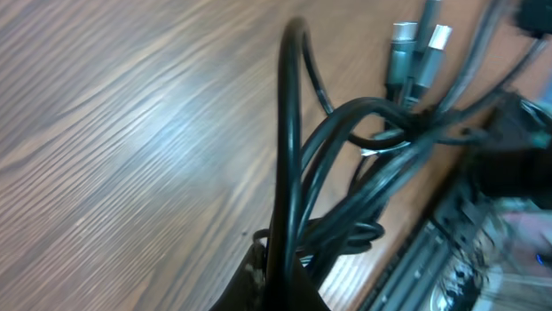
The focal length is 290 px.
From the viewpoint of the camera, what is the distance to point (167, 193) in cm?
28.6

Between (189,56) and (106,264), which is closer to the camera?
(106,264)

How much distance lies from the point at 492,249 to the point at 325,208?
1591 millimetres

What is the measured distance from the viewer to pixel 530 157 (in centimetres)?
29.0

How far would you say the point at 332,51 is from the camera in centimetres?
35.7

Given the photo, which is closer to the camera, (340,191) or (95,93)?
(95,93)

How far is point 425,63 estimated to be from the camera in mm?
389

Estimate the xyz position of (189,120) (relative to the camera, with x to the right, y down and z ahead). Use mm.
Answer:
(-90, -36, 299)

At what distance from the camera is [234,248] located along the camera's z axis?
11.78 inches

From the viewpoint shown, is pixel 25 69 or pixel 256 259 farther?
pixel 25 69

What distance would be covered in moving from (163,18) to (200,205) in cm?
20.0

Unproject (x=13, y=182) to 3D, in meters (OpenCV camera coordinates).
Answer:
(-0.230, 0.024, 0.251)

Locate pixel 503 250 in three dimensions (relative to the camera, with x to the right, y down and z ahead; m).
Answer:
(1.126, 0.468, 1.405)

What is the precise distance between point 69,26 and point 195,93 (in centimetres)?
13.2

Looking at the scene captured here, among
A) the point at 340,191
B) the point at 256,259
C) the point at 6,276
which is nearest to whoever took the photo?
the point at 256,259

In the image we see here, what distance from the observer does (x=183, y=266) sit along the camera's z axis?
0.928 feet

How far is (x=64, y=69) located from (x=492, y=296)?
5.986ft

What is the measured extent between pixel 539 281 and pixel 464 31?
1.41 metres

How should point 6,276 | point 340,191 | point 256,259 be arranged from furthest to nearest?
1. point 340,191
2. point 6,276
3. point 256,259

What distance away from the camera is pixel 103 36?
0.28 m

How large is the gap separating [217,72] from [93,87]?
0.12 meters

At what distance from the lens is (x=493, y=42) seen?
442 mm

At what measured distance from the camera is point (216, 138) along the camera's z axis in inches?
12.02
